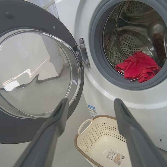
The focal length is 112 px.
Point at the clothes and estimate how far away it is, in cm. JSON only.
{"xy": [138, 66], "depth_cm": 45.2}
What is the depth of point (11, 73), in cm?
30.7
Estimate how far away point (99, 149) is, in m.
0.536
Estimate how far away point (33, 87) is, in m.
0.367
